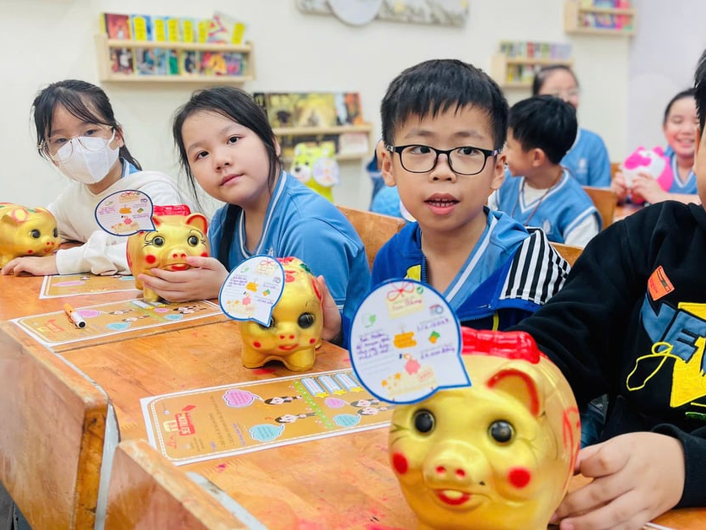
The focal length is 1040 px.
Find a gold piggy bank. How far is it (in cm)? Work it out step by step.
Location: (287, 323)
Endpoints: (257, 367), (310, 271)
Apparent size = √((310 − 257)² + (367 − 271)²) = 110 px
Real size ≈ 13.6 cm
Distance = focal length × real size / apparent size = 1040 × 13.6 / 110 = 128.6 cm
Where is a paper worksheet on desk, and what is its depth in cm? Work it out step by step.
Location: (260, 414)
Endpoints: (146, 429), (389, 404)
Apparent size = √((389 − 146)² + (429 − 404)²) = 244 px
Real size ≈ 27.0 cm
Distance = focal length × real size / apparent size = 1040 × 27.0 / 244 = 115.1 cm
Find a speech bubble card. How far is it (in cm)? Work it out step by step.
Location: (406, 343)
Endpoints: (381, 283), (428, 397)
Apparent size = √((428 − 381)² + (397 − 283)²) = 123 px
Real size ≈ 10.3 cm
Distance = focal length × real size / apparent size = 1040 × 10.3 / 123 = 87.1 cm
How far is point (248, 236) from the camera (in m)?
1.844
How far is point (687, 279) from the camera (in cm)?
115.9
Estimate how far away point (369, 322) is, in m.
0.892
